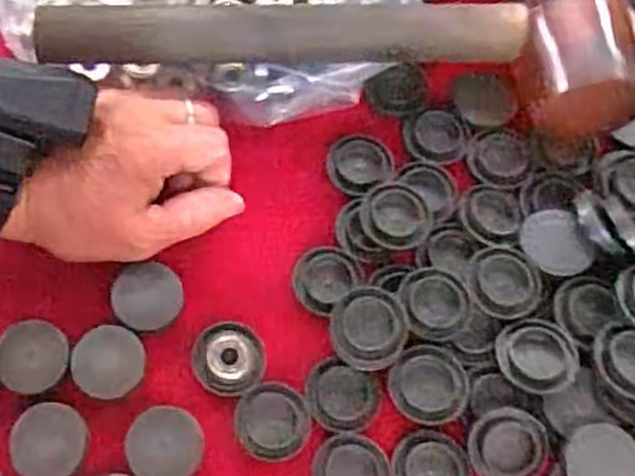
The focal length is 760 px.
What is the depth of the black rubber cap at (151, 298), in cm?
35.5
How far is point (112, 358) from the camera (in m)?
0.342
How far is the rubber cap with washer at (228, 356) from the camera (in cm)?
34.7
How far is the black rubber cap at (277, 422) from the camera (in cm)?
33.7
